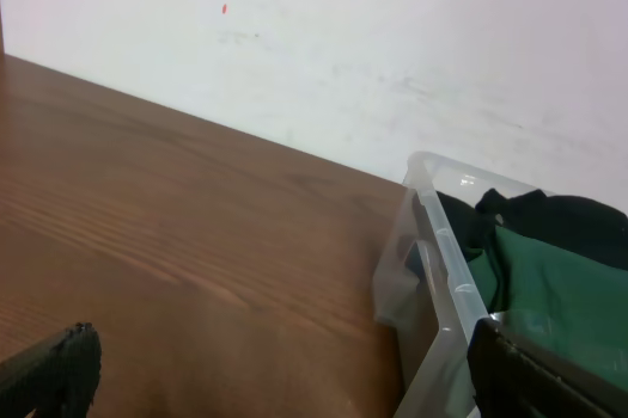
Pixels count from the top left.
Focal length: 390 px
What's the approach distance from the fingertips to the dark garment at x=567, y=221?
7.6 inches.
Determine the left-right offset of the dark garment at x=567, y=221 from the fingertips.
Right 8.9 inches.
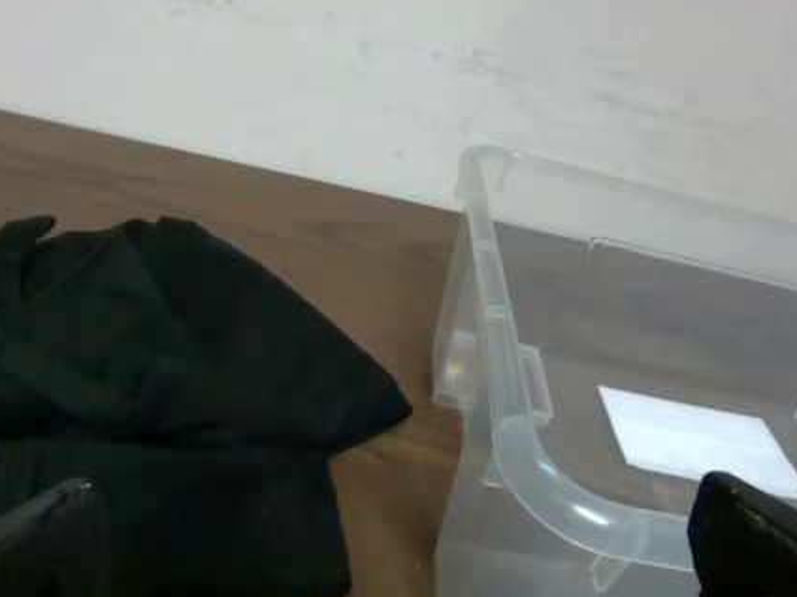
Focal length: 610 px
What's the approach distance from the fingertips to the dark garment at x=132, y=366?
5.2 inches.
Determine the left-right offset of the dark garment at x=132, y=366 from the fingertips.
Left 3.9 inches.
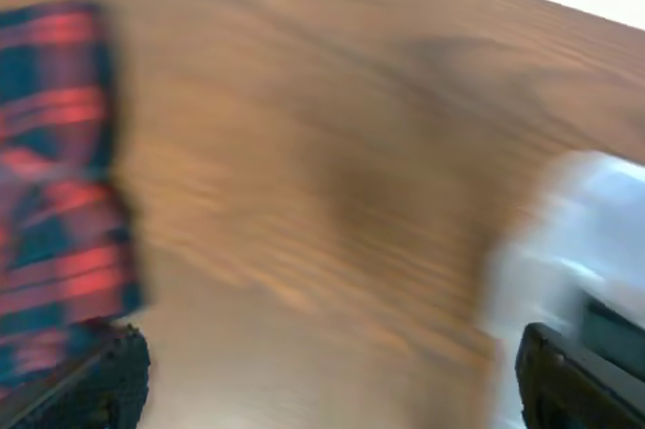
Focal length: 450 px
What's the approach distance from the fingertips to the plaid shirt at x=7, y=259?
7.7 inches.
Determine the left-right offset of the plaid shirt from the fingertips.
Left 9.0 inches.
